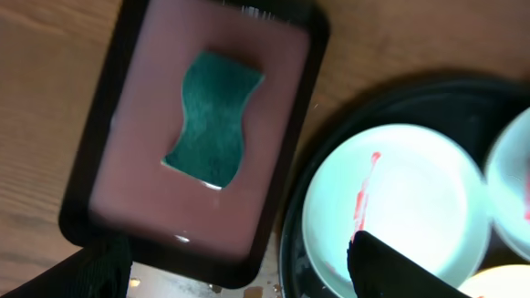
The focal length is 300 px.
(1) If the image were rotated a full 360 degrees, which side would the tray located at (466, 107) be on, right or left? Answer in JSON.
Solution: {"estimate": "right"}
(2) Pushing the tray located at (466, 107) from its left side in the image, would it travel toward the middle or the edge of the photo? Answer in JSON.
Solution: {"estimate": "the edge"}
